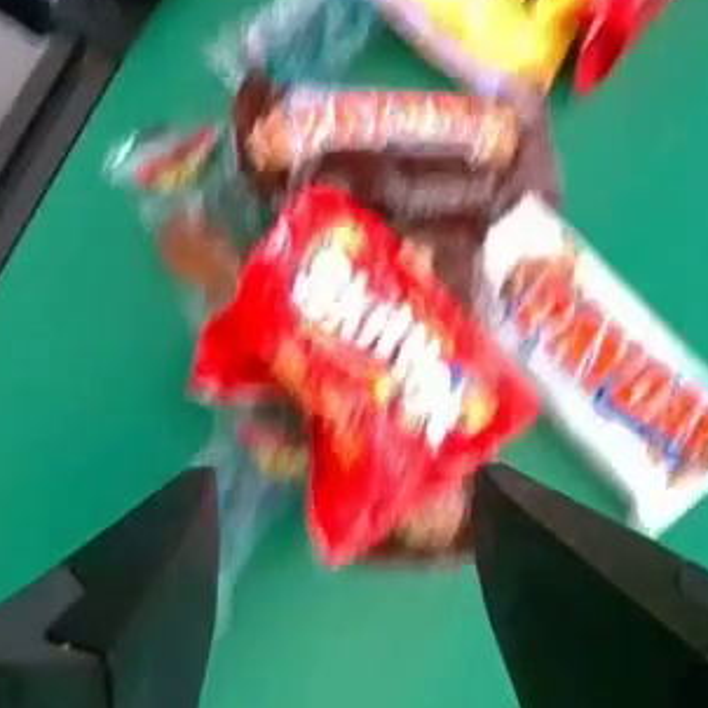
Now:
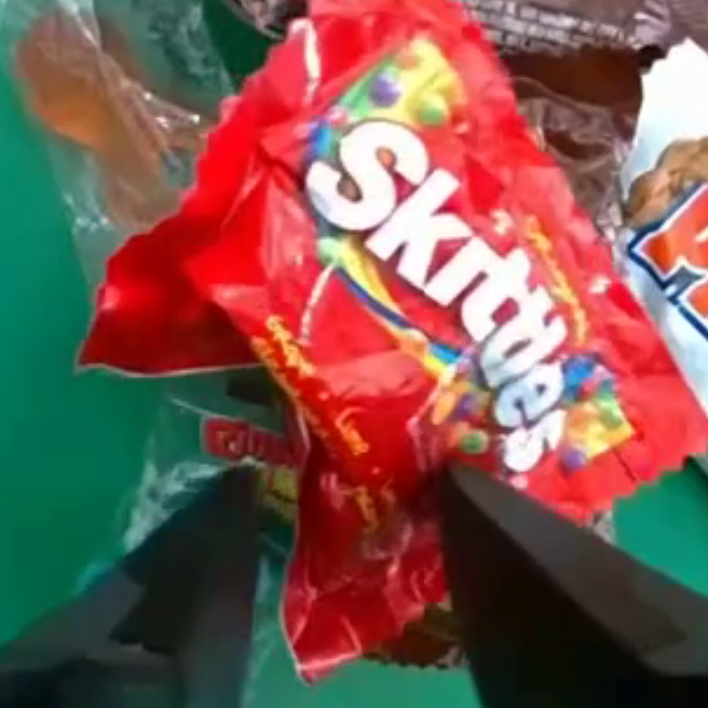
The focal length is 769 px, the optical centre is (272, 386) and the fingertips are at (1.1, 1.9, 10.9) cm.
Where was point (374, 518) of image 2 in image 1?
[347, 464]
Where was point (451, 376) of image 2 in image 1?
[384, 391]
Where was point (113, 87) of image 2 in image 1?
[213, 246]
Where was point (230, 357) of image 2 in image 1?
[268, 384]
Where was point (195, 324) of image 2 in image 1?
[243, 364]
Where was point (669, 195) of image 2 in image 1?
[523, 286]
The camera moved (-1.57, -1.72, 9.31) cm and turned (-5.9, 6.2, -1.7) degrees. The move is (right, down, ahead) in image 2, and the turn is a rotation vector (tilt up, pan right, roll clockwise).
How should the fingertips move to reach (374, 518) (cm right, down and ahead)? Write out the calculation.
Match in image 1: (347, 464)
Lens distortion: small
Without the rotation = (347, 464) rotated by (5.9, -6.2, 1.7) degrees = (262, 385)
Shift in y = 385 - 518 = -133 px
Pixels from centre = 385 - 386 = -1 px
Depth = (focal length * move down - pixels from centre * move ahead) / shift = (769 * (-1.72) - (-1) * 9.31) / (-133) = (-1322.68 - (-9.31)) / (-133) = -1313.37 / (-133) = 9.9 cm
Right of the camera = (x - centre x) * depth / focal length = (374 - 272) * 9.9 / 769 = 1.3 cm
Down from the camera = (y - centre y) * depth / focal length = (518 - 386) * 9.9 / 769 = 1.7 cm
Offset = (right, down, depth) - fingertips = (1.3, 1.7, 9.9) - (1.1, 1.9, 10.9) = (0.2, -0.2, -1.0) cm
If I closed now, would that point be between the fingertips? yes
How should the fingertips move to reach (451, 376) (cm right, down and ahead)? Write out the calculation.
Match in image 1: (384, 391)
Lens distortion: small
Without the rotation = (384, 391) rotated by (5.9, -6.2, 1.7) degrees = (301, 314)
Shift in x = 301 - 451 = -150 px
Pixels from centre = 301 - 272 = 29 px
Depth = (focal length * move right - pixels from centre * move ahead) / shift = (769 * (-1.57) - 29 * 9.31) / (-150) = (-1207.33 - 269.99) / (-150) = -1477.32 / (-150) = 9.8 cm
Right of the camera = (x - centre x) * depth / focal length = (451 - 272) * 9.8 / 769 = 2.3 cm
Down from the camera = (y - centre y) * depth / focal length = (376 - 386) * 9.8 / 769 = -0.1 cm
Offset = (right, down, depth) - fingertips = (2.3, -0.1, 9.8) - (1.1, 1.9, 10.9) = (1.2, -2.0, -1.1) cm
If I closed now, would that point be between the fingertips? no
